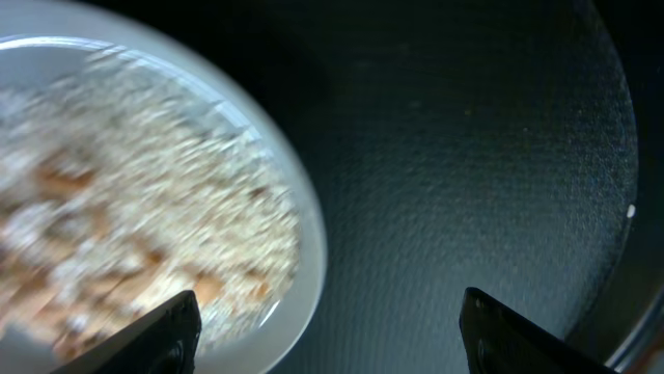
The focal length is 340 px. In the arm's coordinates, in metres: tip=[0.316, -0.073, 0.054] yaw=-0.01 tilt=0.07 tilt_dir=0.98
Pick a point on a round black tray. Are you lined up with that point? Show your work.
Round black tray: at (468, 156)
Spot straight below the gripper: (325, 210)
Error right in the image ≈ 0.062 m
Error up in the image ≈ 0.026 m
Image right, in the arm's axes = (cos(yaw), sin(yaw)) = (cos(-0.01), sin(-0.01)) = (1.000, -0.010)
Image up, in the arm's axes = (-sin(yaw), cos(yaw)) = (0.010, 1.000)
Move = error right × image right + error up × image up = 0.062 × (1.000, -0.010) + 0.026 × (0.010, 1.000) = (0.062, 0.025) m
Target = tip + move = (0.316, -0.073) + (0.062, 0.025) = (0.378, -0.048) m
Distance to move = √(0.062² + 0.025²) = 0.067 m
Lined up (within 0.02 m)? 0.067 ≥ 0.02, so no
